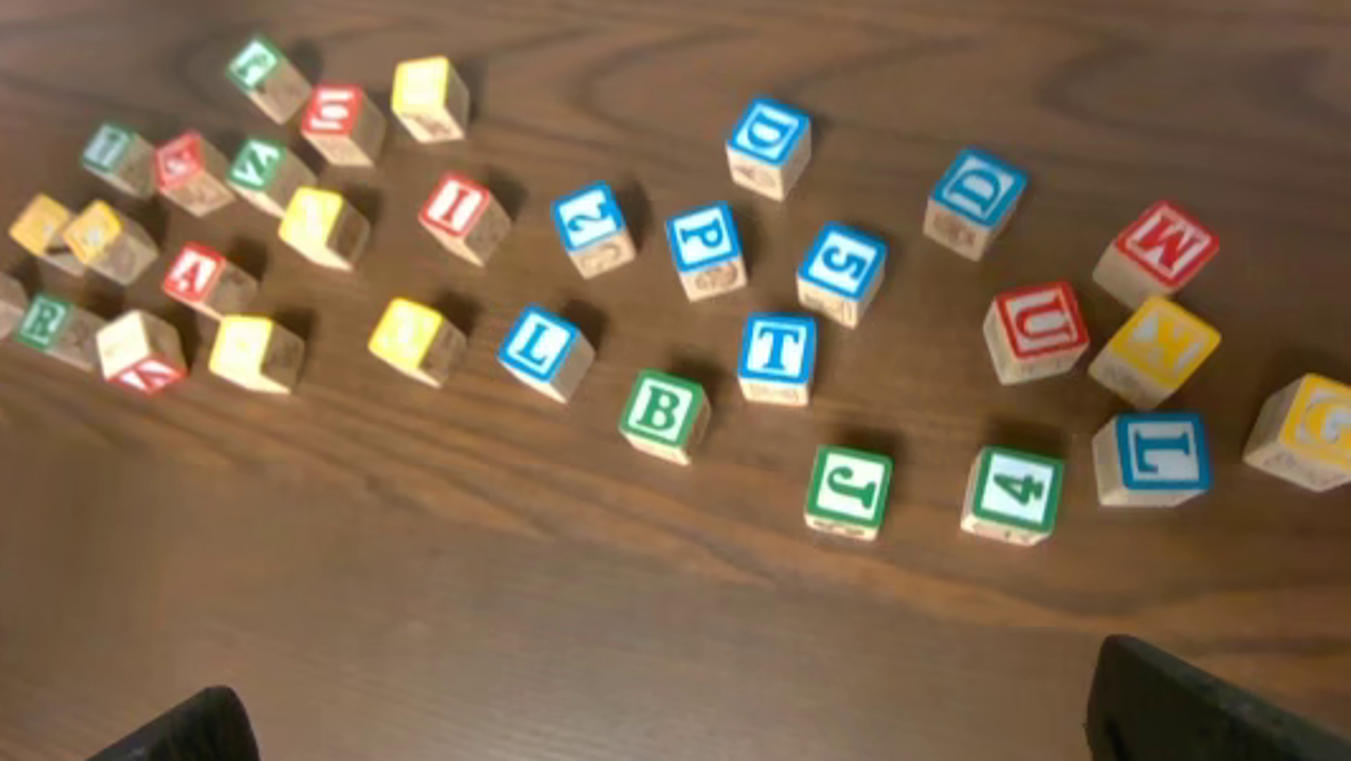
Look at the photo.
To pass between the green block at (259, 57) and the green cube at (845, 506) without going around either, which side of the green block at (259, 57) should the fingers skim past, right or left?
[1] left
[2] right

[2]

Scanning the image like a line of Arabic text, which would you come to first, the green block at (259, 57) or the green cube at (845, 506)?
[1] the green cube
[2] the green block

[1]

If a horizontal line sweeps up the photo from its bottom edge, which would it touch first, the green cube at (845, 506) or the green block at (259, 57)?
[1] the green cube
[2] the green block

[1]

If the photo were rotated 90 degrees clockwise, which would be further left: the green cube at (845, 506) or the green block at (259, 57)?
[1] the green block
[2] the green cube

[2]

